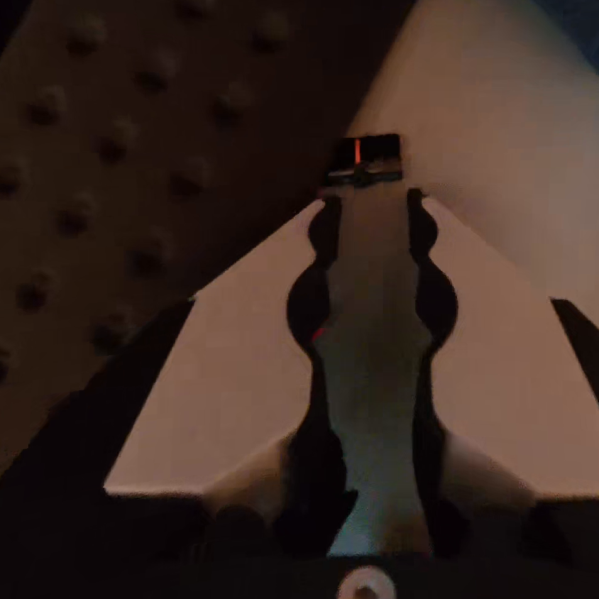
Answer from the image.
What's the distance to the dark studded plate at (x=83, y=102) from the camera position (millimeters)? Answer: 143
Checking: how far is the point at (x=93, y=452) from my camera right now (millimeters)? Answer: 74
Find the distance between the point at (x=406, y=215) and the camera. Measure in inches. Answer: 5.9
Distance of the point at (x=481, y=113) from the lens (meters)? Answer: 0.145
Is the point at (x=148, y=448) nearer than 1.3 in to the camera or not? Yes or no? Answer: no
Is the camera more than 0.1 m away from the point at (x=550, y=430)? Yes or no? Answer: no
